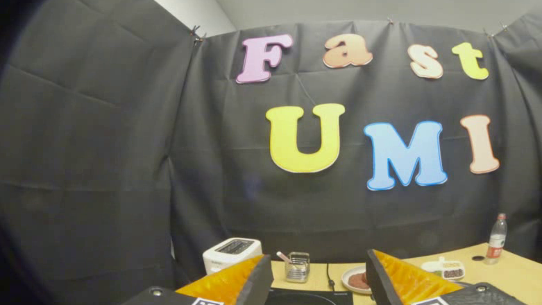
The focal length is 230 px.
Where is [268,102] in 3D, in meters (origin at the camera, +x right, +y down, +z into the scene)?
(-0.019, -0.268, 1.029)

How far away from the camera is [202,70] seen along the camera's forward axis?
1.176 metres

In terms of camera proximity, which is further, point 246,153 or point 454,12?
point 454,12

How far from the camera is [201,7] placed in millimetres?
1734

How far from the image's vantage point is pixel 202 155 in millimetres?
1044

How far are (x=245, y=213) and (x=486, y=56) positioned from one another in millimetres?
1713

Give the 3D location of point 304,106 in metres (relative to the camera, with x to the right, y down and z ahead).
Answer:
(0.147, -0.239, 0.982)

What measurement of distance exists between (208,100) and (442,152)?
1.185 meters

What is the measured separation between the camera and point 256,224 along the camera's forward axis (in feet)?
3.091

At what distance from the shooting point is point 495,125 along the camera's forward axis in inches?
27.20

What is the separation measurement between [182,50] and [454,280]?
1826 millimetres

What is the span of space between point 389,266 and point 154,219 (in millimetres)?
1013

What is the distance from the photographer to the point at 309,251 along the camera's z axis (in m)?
0.876

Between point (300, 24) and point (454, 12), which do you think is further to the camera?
point (454, 12)

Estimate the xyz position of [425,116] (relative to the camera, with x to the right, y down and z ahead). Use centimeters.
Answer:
(69.7, -18.8, 82.5)

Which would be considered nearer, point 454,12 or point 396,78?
point 396,78

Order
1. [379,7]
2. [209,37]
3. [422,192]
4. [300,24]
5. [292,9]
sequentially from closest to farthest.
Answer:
[422,192] → [300,24] → [209,37] → [379,7] → [292,9]

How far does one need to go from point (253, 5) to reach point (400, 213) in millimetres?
2682

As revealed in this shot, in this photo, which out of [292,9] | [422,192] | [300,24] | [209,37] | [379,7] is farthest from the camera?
[292,9]

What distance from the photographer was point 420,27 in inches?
34.86

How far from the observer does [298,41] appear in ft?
3.539

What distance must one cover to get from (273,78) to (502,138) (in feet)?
4.186

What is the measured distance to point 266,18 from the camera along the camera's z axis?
2229 millimetres
